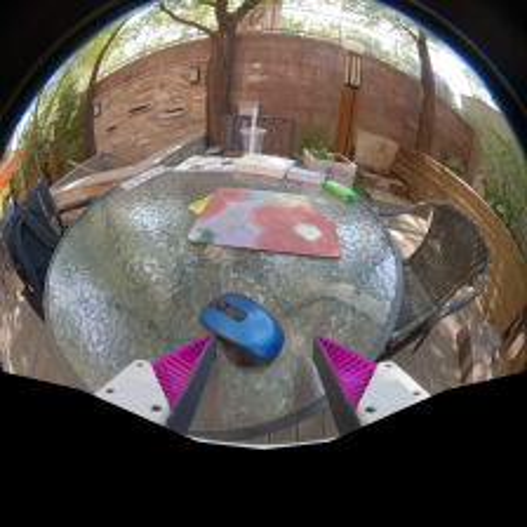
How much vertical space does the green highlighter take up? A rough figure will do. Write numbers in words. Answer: two centimetres
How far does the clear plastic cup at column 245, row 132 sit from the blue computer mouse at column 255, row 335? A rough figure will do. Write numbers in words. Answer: sixty-four centimetres
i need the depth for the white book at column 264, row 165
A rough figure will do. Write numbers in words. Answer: fifty-three centimetres
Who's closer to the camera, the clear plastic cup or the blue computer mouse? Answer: the blue computer mouse
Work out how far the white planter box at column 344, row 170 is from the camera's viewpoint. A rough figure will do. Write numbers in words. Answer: one hundred fifty-eight centimetres
